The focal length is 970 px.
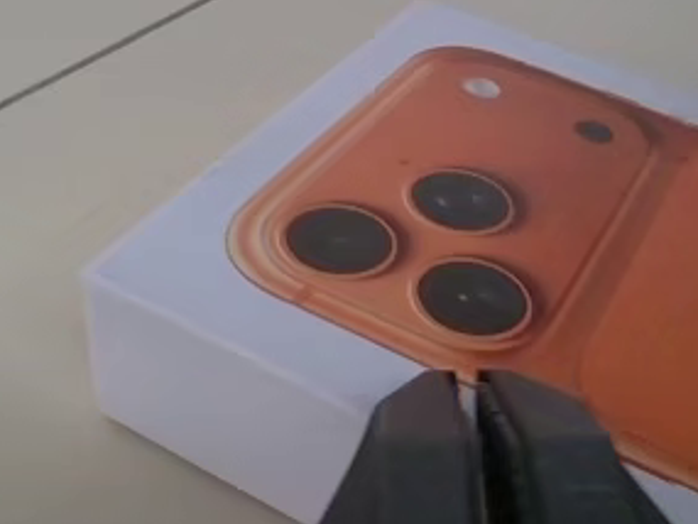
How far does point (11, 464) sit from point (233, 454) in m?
0.03

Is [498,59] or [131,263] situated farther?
[498,59]

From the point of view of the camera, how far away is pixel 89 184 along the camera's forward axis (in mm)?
176

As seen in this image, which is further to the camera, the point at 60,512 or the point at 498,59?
the point at 498,59

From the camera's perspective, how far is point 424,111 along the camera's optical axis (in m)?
0.16

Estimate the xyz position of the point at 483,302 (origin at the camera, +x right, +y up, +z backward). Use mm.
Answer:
(18, -5, -127)

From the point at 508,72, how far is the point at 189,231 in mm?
70

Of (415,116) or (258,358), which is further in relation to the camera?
(415,116)

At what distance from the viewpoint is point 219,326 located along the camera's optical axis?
0.391ft

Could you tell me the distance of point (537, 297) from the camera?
12.9 centimetres

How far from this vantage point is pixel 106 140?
0.613 feet

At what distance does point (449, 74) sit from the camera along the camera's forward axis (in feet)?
0.55

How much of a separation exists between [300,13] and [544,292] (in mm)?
125

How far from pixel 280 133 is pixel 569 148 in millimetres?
46

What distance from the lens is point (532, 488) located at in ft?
0.23

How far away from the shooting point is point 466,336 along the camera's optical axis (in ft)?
0.40

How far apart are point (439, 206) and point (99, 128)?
0.265ft

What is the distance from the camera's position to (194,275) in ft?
0.41

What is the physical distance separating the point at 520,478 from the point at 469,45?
0.386 ft

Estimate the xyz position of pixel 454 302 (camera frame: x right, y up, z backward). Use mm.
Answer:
(14, -5, -126)

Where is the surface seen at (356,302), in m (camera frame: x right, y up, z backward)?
(0.001, -0.005, -0.124)
